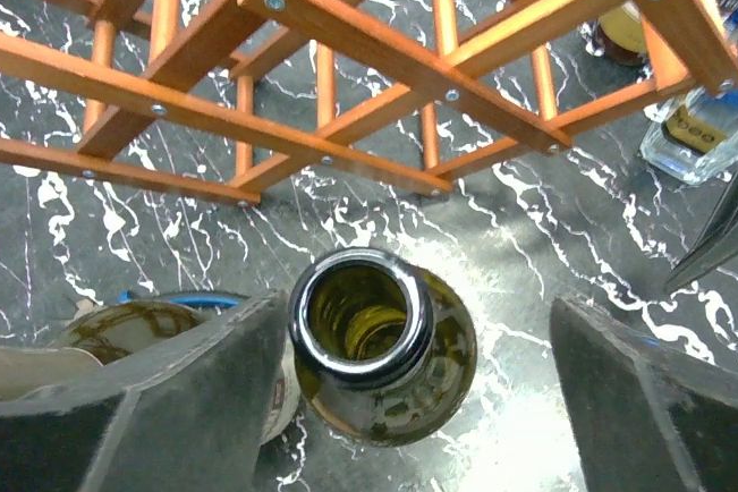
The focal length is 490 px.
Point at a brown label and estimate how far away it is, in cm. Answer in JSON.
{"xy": [688, 128], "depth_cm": 36.6}
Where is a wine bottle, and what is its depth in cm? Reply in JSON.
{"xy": [404, 346], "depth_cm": 9.2}
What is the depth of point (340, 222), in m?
0.400
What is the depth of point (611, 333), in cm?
10.7
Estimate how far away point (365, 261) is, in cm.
9.6
